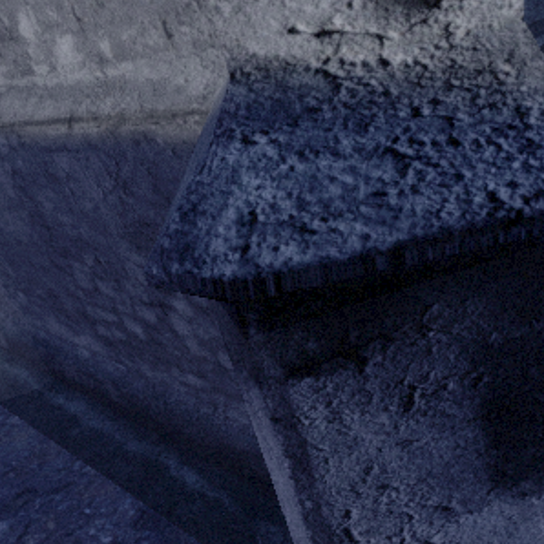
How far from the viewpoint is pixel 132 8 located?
102 inches

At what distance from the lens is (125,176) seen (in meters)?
2.95

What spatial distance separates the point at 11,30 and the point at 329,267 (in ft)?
10.5

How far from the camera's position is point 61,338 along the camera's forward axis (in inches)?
207

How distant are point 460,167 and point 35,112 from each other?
3.08 metres

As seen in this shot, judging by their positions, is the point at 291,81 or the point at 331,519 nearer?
the point at 291,81

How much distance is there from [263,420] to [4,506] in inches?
157

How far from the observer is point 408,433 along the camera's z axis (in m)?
1.09

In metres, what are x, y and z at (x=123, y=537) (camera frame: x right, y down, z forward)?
(-0.92, 1.69, 3.74)

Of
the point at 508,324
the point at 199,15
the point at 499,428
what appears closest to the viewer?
the point at 508,324

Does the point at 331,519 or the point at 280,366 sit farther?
the point at 331,519

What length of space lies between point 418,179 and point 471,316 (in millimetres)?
286

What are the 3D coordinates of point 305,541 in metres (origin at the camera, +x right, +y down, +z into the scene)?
(0.08, 0.58, 1.22)

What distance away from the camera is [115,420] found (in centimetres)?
476

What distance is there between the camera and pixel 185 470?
408 cm

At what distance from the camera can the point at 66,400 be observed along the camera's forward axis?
5.22 metres

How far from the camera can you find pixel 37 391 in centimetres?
551

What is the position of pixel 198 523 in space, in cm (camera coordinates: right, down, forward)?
(-44, 157, 363)

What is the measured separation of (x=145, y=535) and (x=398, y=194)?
11.5 ft

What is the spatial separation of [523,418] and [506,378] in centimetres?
12

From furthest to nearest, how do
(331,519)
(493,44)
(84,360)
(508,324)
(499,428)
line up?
(84,360) → (331,519) → (499,428) → (508,324) → (493,44)

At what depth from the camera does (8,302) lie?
569 cm
